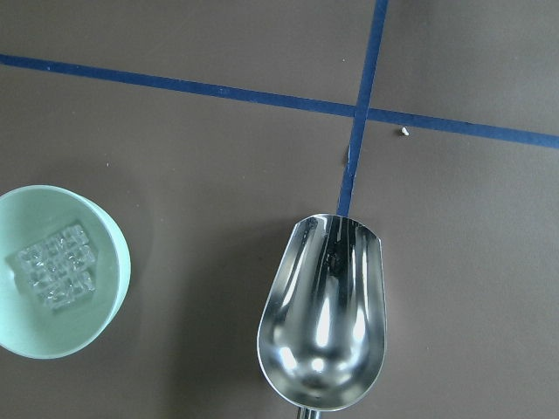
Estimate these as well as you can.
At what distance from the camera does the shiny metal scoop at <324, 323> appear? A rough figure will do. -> About 319 millimeters.
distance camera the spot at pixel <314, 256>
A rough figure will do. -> About 329 millimeters.
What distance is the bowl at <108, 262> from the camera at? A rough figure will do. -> About 360 millimeters.
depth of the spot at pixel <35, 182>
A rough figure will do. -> About 375 millimeters.
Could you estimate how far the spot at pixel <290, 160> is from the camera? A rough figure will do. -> About 350 millimeters.
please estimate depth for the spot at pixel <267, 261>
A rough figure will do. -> About 352 millimeters.
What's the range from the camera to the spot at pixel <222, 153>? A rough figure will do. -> About 356 millimeters.
